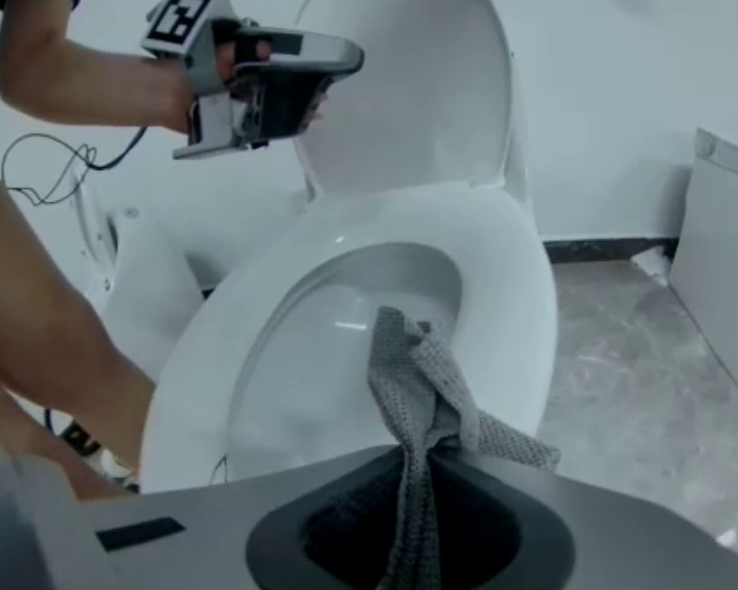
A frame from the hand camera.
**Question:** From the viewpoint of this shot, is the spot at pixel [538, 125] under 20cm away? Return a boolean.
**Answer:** false

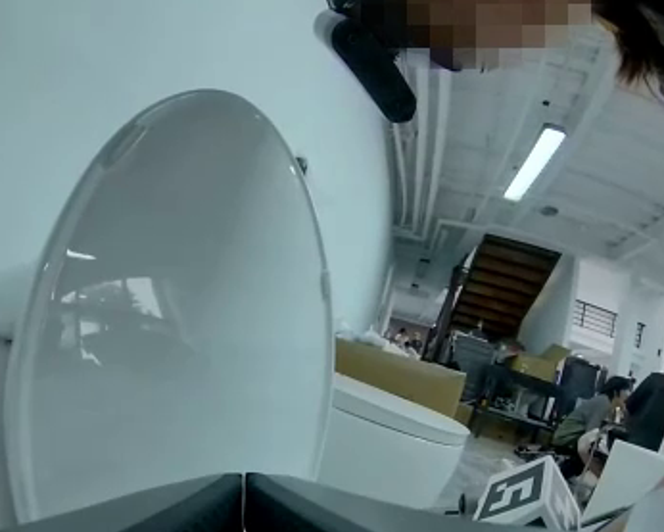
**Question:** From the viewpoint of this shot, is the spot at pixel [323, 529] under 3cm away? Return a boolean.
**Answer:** false

